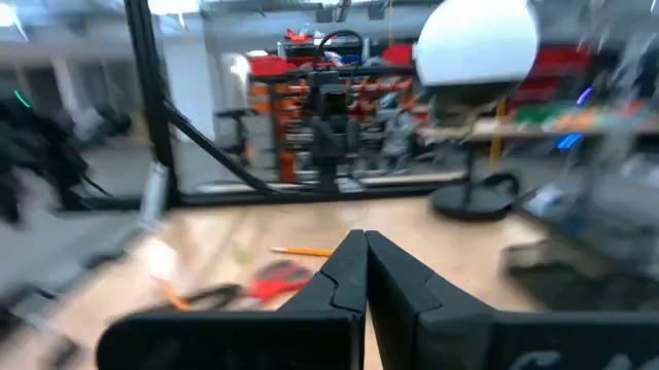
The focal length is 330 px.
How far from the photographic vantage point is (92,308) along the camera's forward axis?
411mm

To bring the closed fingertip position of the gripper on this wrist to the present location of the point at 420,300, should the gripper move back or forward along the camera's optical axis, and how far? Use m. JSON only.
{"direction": "back", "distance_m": 0.048}

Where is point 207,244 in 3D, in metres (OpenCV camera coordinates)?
(-0.214, 0.099, 0.575)

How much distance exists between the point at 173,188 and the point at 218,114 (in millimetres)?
3607

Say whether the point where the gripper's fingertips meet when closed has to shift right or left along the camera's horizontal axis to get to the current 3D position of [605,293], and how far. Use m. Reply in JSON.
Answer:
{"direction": "right", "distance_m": 0.276}

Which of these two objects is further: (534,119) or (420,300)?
(534,119)

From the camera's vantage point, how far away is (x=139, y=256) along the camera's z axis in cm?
53.9

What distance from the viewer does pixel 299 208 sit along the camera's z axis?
735mm

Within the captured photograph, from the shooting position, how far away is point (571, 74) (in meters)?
3.552

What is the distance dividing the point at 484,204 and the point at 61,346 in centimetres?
65.4

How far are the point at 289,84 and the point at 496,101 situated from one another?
200.8 cm

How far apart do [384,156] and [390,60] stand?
65.0cm

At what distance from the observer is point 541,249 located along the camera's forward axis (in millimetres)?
439

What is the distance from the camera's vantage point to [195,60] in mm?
4052

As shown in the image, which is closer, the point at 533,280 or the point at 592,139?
the point at 533,280

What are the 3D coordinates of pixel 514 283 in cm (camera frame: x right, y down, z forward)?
(23.3, 12.2, 42.1)

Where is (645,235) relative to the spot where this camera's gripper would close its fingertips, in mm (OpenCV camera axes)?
(308, 31, 226)

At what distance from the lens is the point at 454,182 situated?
80.3 centimetres

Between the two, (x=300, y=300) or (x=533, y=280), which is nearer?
(x=300, y=300)

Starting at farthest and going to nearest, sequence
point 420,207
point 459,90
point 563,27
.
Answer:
point 563,27 > point 420,207 > point 459,90

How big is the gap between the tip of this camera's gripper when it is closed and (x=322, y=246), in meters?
0.451

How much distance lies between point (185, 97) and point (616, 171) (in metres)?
5.013

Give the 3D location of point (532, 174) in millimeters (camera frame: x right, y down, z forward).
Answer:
(2138, -135, 3513)

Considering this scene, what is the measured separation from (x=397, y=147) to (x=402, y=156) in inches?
2.88

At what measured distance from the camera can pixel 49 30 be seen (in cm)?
368.5

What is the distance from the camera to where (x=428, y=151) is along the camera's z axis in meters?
3.724

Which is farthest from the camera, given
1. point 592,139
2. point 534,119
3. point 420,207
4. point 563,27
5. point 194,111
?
point 194,111
